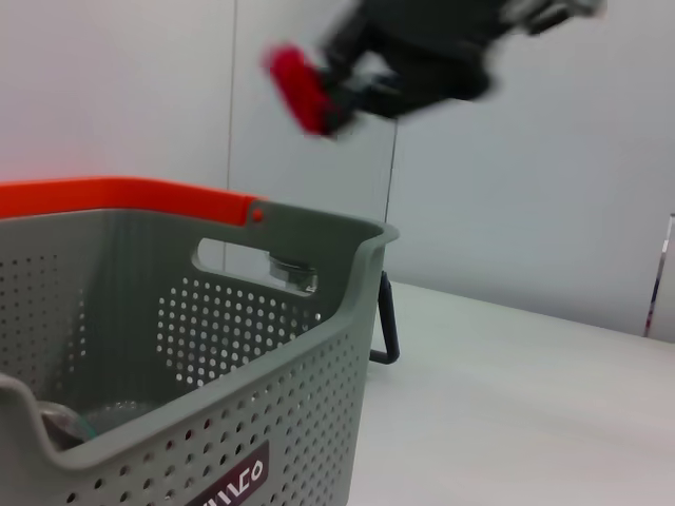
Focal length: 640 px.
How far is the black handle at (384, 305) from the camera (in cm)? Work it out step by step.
Actual size ~ 9.3 cm
Edges: (384, 272), (384, 364)
Apparent size = 364 - 272 = 92 px
Distance from the camera = focal length * actual size / apparent size = 640 * 9.3 / 92 = 64.7 cm
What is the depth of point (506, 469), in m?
0.51
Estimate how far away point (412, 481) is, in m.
0.48
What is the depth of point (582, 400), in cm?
64.1
